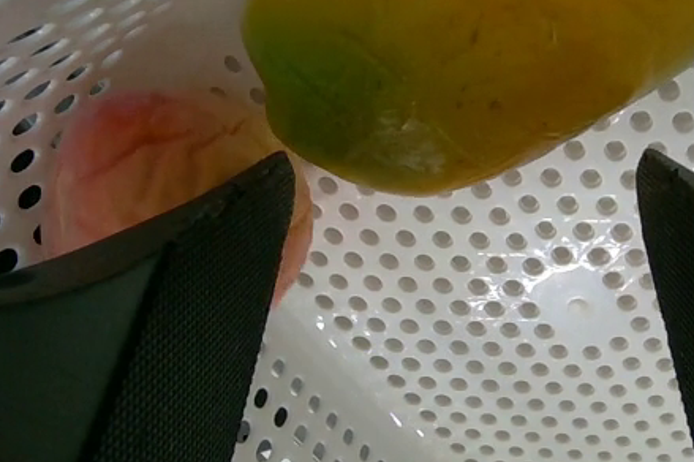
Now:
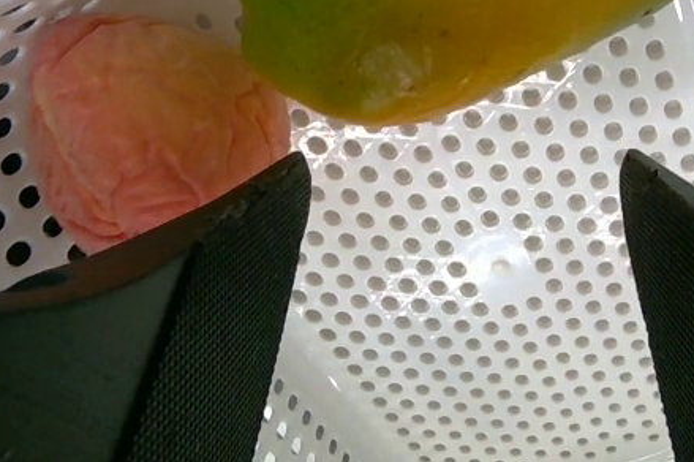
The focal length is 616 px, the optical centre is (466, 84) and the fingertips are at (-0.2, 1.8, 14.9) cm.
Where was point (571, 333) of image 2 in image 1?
[662, 373]
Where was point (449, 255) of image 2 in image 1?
[519, 296]
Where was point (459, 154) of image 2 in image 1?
[521, 187]
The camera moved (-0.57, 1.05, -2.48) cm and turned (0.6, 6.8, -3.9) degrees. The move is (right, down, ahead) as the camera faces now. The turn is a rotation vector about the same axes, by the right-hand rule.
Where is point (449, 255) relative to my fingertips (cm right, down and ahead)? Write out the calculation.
Same point in image 1: (519, 296)
Lens distortion: small
Corrected for the turn = (519, 296) rotated by (-0.6, -6.8, 3.9) degrees = (431, 303)
Shift in y = 303 - 255 = 48 px
Pixels from centre = 303 - 84 = 219 px
Depth = (focal length × move down - pixels from centre × move ahead) / shift = (616 × 1.05 - 219 × (-2.48)) / 48 = (646.8 - (-543.12)) / 48 = 1189.92 / 48 = 24.8 cm
Right of the camera = (x - centre x) × depth / focal length = (449 - 466) × 24.8 / 616 = -0.7 cm
Down from the camera = (y - centre y) × depth / focal length = (255 - 84) × 24.8 / 616 = 6.9 cm
Offset = (right, down, depth) - fingertips = (-0.7, 6.9, 24.8) - (-0.2, 1.8, 14.9) = (-0.5, 5.1, 9.9) cm
If I closed now, would that point be between the fingertips? no
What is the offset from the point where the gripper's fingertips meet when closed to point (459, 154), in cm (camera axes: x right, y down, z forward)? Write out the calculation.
Same point in image 1: (521, 187)
Lens distortion: small
Corrected for the turn = (521, 187) rotated by (-0.6, -6.8, 3.9) degrees = (440, 194)
Shift in y = 194 - 154 = 40 px
Pixels from centre = 194 - 84 = 110 px
Depth = (focal length × move down - pixels from centre × move ahead) / shift = (616 × 1.05 - 110 × (-2.48)) / 40 = (646.8 - (-272.8)) / 40 = 919.6 / 40 = 23.0 cm
Right of the camera = (x - centre x) × depth / focal length = (459 - 466) × 23.0 / 616 = -0.3 cm
Down from the camera = (y - centre y) × depth / focal length = (154 - 84) × 23.0 / 616 = 2.6 cm
Offset = (right, down, depth) - fingertips = (-0.3, 2.6, 23.0) - (-0.2, 1.8, 14.9) = (-0.1, 0.8, 8.1) cm
If I closed now, would that point be between the fingertips? no
